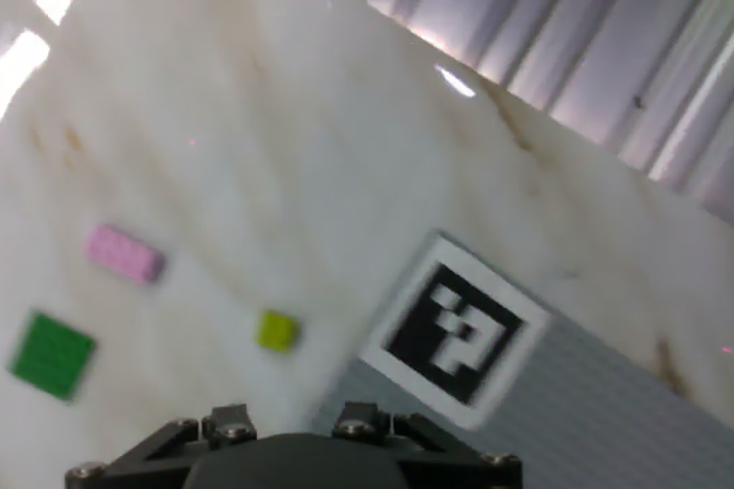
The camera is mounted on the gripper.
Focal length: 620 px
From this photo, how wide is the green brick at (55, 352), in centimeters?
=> 3.2 centimeters
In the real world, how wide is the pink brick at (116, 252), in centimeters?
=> 1.8 centimeters
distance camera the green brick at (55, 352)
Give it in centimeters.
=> 30.4 centimeters
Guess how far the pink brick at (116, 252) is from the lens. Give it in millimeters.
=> 298 millimeters
